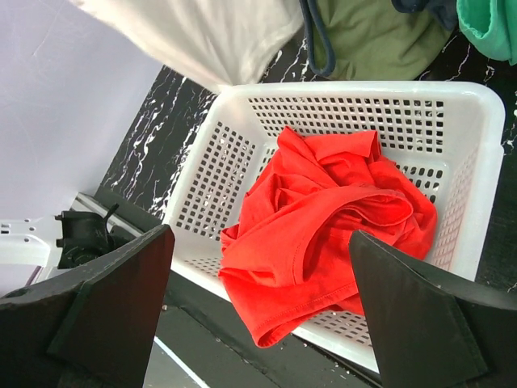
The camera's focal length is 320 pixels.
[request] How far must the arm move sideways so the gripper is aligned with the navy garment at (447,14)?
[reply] 20.5 centimeters to the right.
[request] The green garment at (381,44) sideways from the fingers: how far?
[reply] Looks like 16.0 centimeters to the right.
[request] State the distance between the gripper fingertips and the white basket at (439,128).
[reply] Something like 27.8 centimeters.
